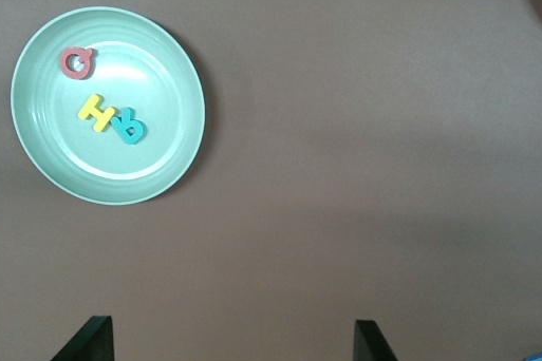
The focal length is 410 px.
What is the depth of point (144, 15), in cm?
41.6
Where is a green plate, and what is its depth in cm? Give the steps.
Position in the image: (143, 72)
Edges: (107, 7), (107, 204)
Apparent span = 204 − 7 = 197 px
True span ≈ 19.8 cm
Distance from the camera = focal length × true span / apparent span = 410 × 19.8 / 197 = 41.2 cm
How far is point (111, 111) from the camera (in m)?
0.426
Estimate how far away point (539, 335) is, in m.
0.505
